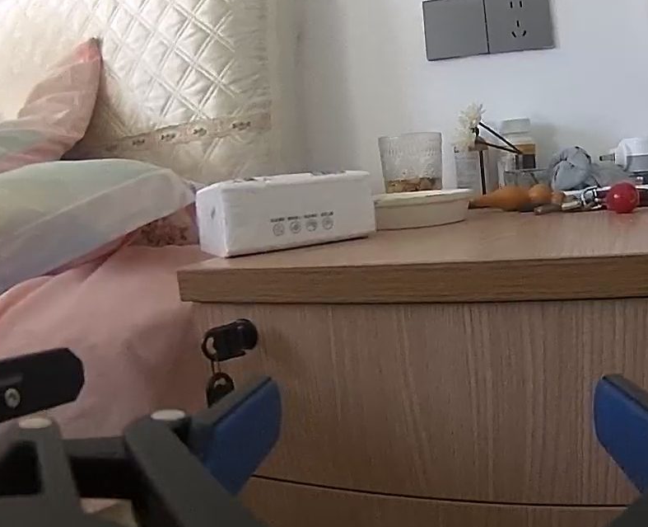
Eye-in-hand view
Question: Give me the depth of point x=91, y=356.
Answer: Approximately 470 mm

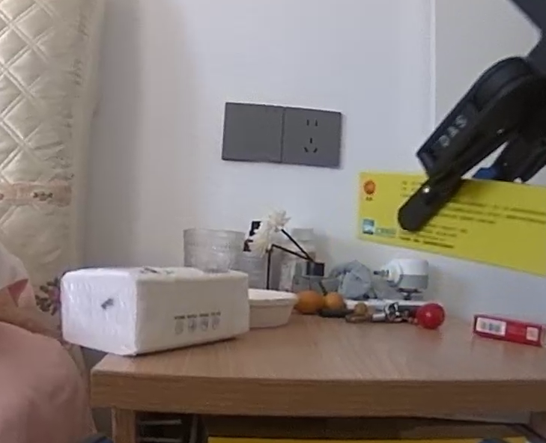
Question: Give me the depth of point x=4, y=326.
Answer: Approximately 524 mm

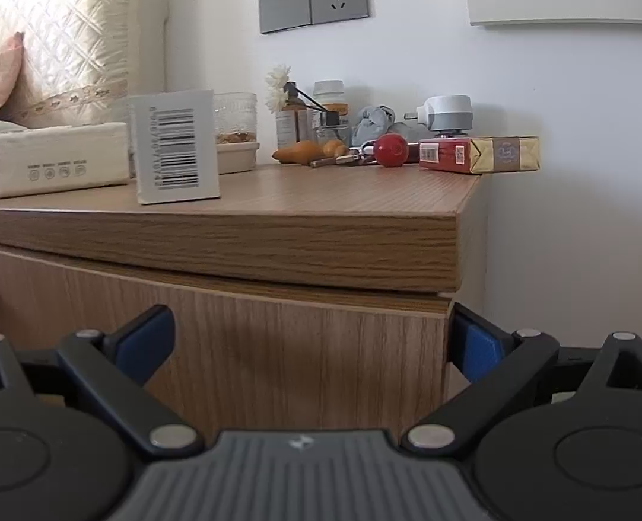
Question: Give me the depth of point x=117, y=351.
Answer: Approximately 92 mm

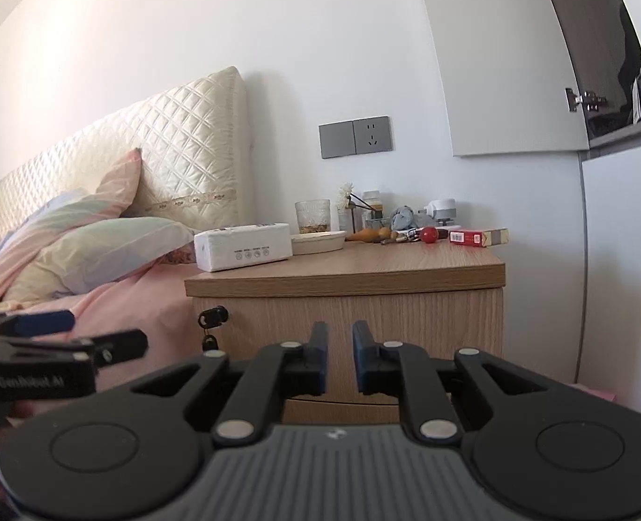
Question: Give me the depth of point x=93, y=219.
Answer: Approximately 641 mm

